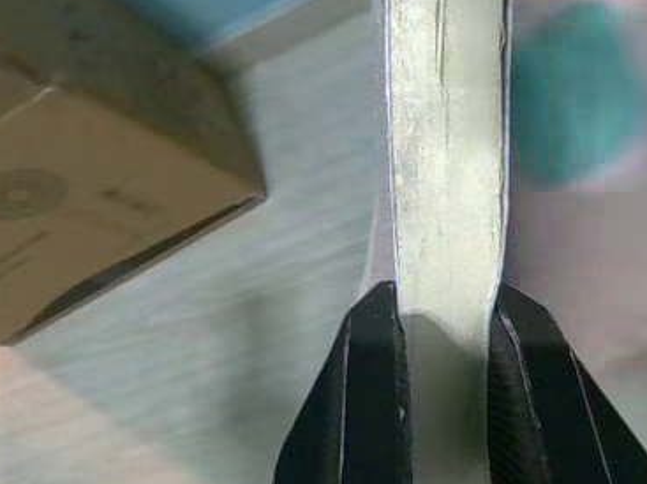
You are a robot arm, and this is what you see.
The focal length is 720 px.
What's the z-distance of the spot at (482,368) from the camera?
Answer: 0.092 meters
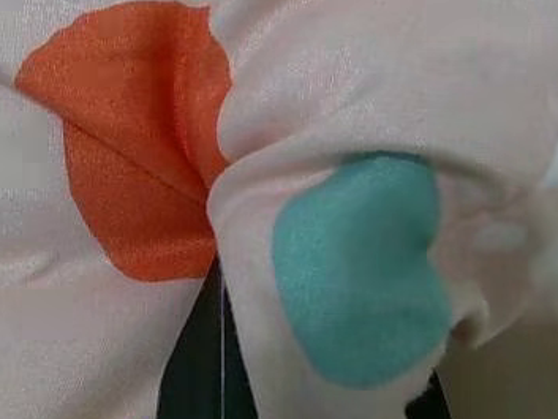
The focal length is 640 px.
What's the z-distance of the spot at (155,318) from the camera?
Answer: 0.097 meters
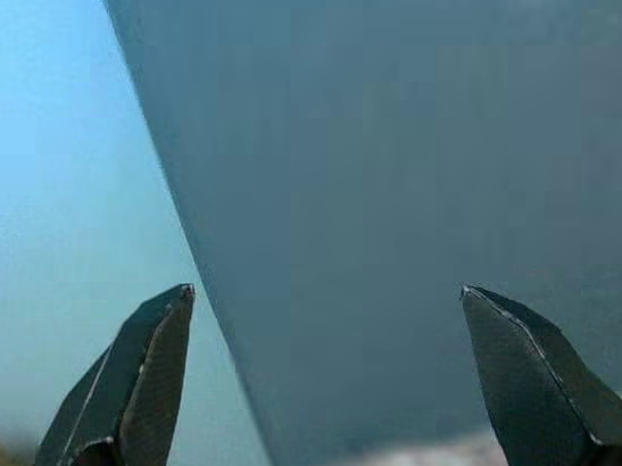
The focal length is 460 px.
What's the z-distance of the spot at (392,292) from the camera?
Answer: 0.334 meters
